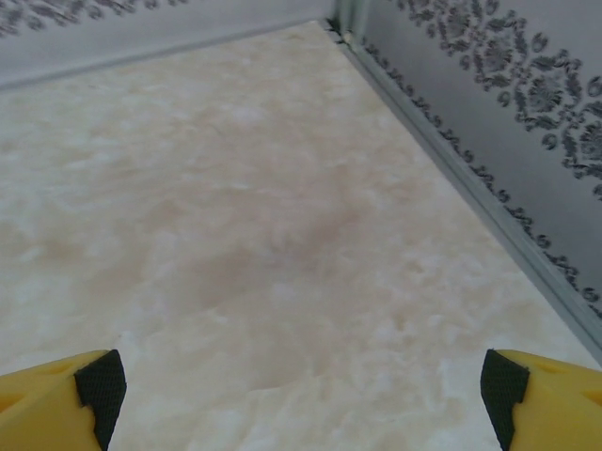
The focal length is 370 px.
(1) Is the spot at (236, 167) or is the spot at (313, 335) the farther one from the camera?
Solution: The spot at (236, 167)
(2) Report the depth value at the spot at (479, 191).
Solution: 0.389 meters
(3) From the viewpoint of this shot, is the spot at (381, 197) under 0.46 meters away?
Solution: Yes
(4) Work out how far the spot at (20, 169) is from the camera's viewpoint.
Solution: 0.334 meters
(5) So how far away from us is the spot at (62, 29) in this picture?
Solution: 0.395 meters
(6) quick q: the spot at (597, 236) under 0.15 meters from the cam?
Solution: No
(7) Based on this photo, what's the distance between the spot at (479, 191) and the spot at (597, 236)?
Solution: 0.115 meters
